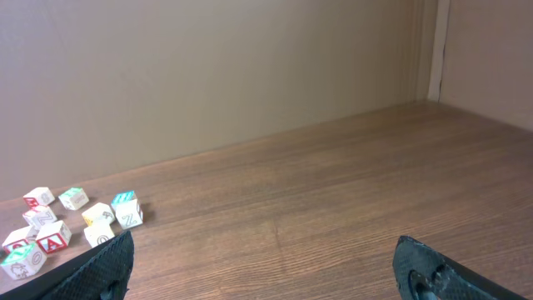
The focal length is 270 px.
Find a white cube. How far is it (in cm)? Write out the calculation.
Position in the image: (72, 198)
Opposite edges: (68, 190), (79, 207)
Span in pixels = sqrt((79 - 68)**2 + (207 - 190)**2) = 20 px
Physical span ~ 3.8 cm
Depth = focal length * physical span / span in pixels = 270 * 3.8 / 20 = 51.3 cm
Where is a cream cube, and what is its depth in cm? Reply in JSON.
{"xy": [98, 213], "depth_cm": 41.7}
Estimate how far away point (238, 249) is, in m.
0.34
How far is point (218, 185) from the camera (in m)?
0.48
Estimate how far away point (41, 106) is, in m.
0.53
